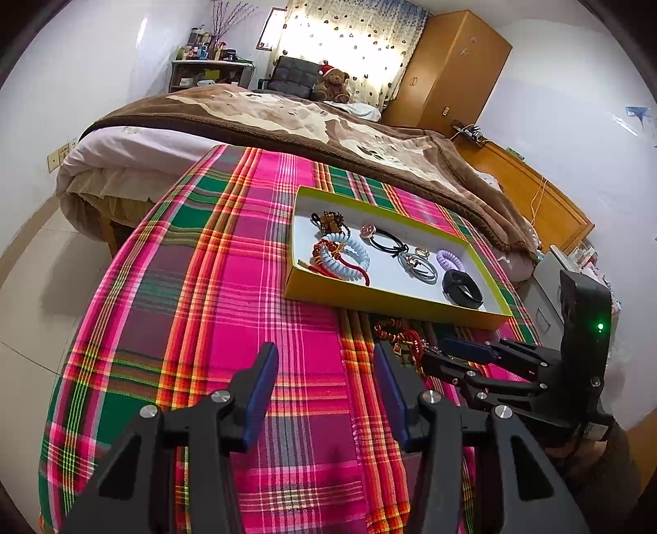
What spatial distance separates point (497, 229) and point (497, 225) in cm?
2.2

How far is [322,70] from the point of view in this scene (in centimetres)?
184.0

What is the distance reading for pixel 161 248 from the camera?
19.0 cm

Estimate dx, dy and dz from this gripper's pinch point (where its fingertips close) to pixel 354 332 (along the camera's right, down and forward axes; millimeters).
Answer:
(25, 7, 75)

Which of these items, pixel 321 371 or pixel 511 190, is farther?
pixel 511 190

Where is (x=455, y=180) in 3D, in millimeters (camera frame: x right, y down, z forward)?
(752, -589, 1232)

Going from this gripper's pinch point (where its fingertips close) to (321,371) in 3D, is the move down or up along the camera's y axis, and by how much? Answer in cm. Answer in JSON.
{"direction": "down", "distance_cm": 2.8}

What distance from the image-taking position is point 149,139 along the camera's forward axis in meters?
0.41

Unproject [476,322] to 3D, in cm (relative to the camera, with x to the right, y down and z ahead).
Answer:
(17.5, 4.6, 25.2)

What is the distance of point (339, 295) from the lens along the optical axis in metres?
0.20

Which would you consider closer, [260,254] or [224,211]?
[260,254]

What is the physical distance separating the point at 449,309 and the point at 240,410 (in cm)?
21.5

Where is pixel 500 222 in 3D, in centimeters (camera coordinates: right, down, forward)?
(70.9, -24.1, 81.7)

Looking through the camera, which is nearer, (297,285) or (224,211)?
(297,285)

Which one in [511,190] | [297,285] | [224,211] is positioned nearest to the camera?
[297,285]

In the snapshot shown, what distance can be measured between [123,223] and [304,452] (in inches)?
26.63

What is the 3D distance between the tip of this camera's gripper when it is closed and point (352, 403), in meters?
0.06

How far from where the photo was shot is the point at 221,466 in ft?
0.16

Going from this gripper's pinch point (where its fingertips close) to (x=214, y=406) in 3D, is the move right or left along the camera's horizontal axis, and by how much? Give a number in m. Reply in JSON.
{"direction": "left", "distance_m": 0.036}

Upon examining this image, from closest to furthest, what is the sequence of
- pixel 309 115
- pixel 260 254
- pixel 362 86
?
1. pixel 260 254
2. pixel 309 115
3. pixel 362 86

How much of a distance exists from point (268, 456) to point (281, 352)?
0.244 ft

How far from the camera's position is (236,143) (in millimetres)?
508

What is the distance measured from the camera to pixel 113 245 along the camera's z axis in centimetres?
59.1

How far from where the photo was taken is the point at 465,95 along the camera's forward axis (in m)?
1.48

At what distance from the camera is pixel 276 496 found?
0.10 m

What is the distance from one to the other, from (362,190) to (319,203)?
0.16 m

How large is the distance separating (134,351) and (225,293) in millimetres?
85
